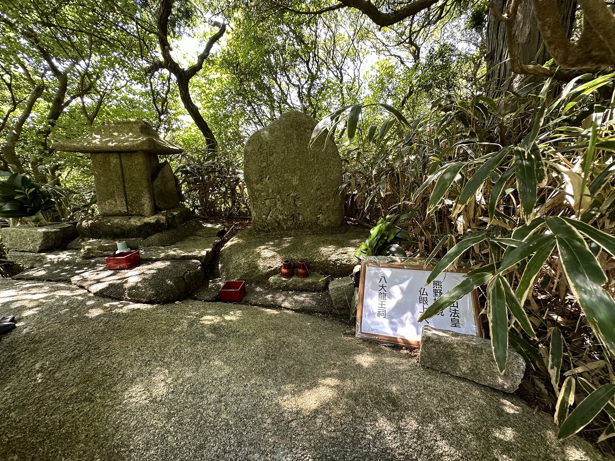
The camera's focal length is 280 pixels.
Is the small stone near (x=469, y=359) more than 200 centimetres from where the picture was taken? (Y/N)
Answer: N
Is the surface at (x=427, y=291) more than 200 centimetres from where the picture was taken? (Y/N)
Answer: N
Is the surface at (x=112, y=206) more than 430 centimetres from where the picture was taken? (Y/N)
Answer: N
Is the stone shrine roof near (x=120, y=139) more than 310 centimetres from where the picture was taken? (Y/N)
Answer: N
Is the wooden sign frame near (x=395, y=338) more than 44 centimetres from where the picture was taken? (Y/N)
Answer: Y
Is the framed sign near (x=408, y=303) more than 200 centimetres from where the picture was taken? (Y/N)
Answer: N
